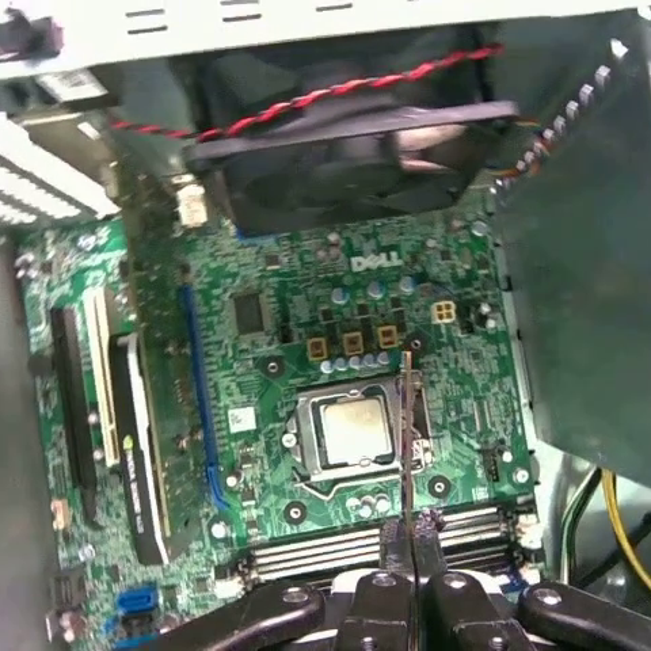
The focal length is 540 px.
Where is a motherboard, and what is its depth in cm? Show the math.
Position in the image: (221, 393)
Opposite edges: (41, 421), (517, 379)
Span in pixels = √((517 − 41)² + (421 − 379)²) = 478 px
True span ≈ 24.5 cm
Distance from the camera = focal length × true span ÷ span in pixels = 540 × 24.5 ÷ 478 = 27.7 cm
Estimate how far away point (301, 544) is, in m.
0.272
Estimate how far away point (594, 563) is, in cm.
29.2
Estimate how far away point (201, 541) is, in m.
0.270
